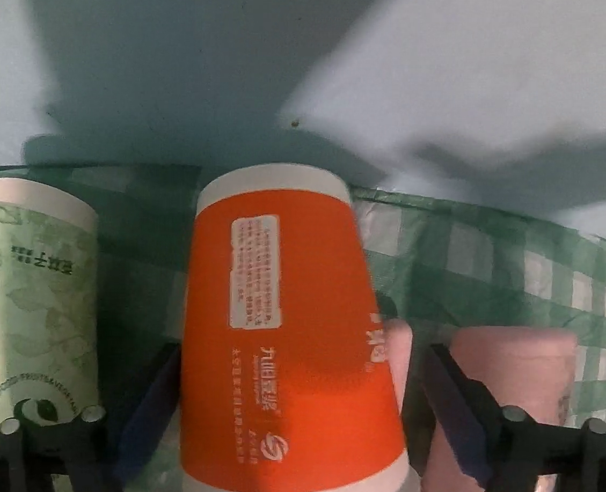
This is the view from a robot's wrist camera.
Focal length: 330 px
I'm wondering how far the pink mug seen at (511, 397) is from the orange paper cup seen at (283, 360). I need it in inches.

3.8 in

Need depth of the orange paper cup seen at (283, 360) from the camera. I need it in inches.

3.0 in

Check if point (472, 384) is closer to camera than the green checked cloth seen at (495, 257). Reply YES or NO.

YES

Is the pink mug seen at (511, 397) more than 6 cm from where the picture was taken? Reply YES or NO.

YES

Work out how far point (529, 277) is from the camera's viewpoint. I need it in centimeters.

18.0 cm

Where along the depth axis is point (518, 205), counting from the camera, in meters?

0.164 m

